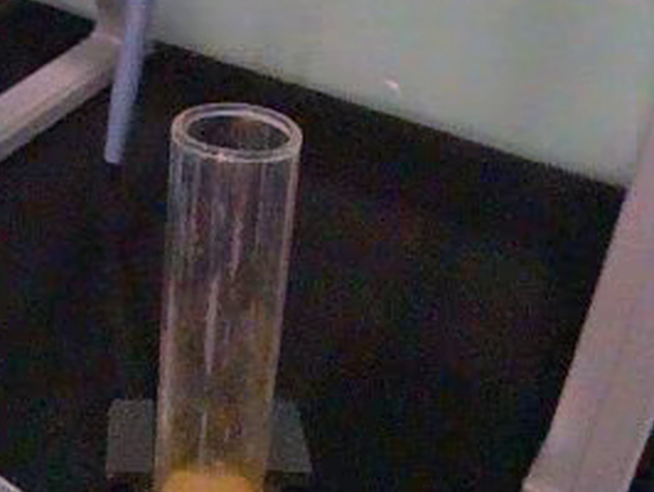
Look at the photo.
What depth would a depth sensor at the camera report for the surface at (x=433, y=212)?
41.8 centimeters

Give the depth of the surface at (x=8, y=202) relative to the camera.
40.5 centimeters

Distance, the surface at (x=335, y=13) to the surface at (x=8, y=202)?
17.7 centimeters

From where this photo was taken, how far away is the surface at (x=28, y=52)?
50.0 centimeters

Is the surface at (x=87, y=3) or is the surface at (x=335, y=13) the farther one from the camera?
The surface at (x=87, y=3)

